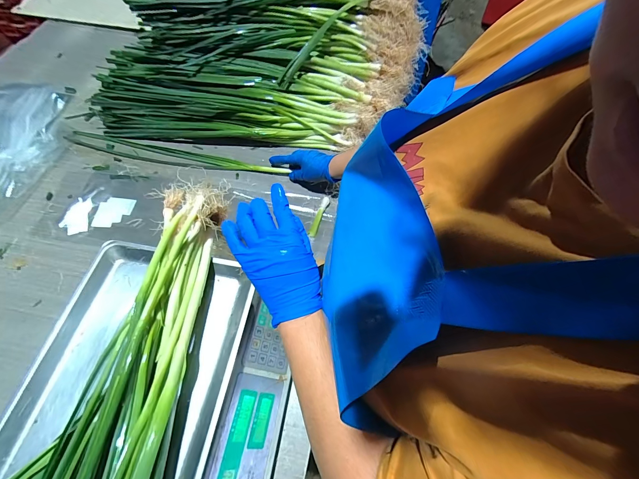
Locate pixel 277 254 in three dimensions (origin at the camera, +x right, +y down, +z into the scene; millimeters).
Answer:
(-45, 16, 305)

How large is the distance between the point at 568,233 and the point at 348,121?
0.62 meters

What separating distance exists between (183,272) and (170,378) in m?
0.13

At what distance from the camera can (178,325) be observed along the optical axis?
1.187 feet

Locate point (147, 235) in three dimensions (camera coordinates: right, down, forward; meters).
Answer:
(-0.362, -0.008, 0.592)

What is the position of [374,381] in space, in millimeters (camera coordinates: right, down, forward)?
(39, 100, 199)

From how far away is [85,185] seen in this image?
63.4 centimetres

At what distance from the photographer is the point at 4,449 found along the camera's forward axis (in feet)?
1.06

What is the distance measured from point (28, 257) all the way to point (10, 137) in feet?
1.13

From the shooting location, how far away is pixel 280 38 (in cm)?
70.0

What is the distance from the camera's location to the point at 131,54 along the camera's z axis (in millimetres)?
747

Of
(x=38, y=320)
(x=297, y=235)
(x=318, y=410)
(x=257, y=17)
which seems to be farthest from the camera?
(x=257, y=17)

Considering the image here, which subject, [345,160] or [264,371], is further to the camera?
[345,160]

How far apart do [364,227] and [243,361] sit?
0.28 meters

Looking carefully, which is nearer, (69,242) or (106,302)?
(106,302)

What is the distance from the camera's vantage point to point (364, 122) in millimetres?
664

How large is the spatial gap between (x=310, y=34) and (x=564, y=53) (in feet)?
2.26

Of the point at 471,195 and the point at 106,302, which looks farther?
the point at 106,302

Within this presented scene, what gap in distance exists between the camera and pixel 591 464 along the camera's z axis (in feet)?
0.37

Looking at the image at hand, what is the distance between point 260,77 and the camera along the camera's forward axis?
27.66 inches

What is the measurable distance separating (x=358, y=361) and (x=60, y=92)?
104.0 centimetres

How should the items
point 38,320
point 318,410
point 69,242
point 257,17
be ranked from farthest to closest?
point 257,17, point 69,242, point 38,320, point 318,410

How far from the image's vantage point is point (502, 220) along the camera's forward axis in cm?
17.6
